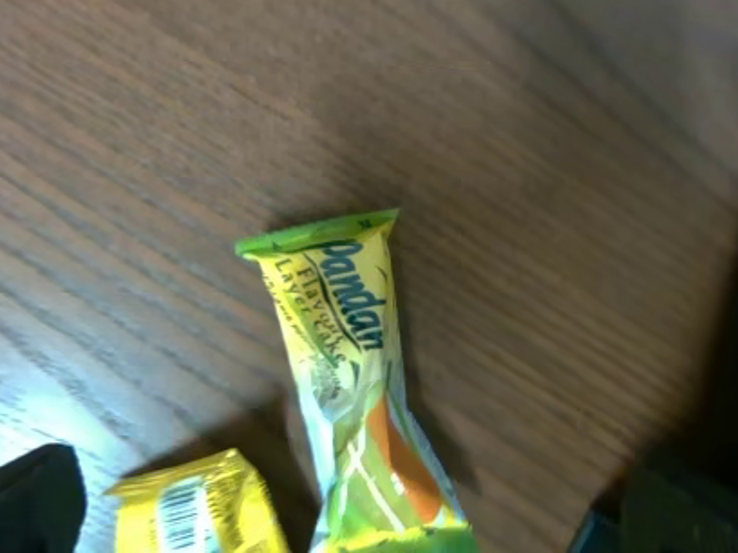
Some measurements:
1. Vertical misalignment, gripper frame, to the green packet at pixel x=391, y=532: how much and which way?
85 mm down relative to the gripper axis.
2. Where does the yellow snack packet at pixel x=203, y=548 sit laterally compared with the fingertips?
That's 43 mm to the left.
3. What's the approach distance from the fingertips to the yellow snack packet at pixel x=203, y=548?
Approx. 50 mm.
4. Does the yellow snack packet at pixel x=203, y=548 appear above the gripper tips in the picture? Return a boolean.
False.
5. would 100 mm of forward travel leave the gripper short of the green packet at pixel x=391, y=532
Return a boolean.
false
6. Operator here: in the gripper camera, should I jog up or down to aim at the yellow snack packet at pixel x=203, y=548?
Shift down, then it points at the yellow snack packet at pixel x=203, y=548.
